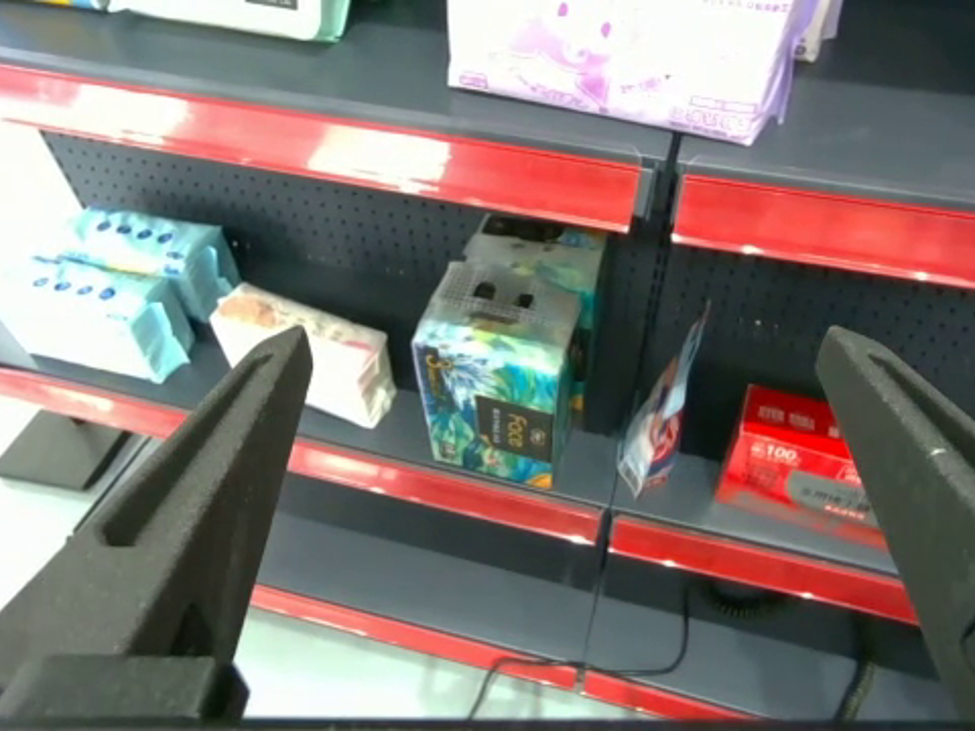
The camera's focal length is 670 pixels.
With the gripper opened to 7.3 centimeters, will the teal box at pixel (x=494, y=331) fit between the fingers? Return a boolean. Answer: False
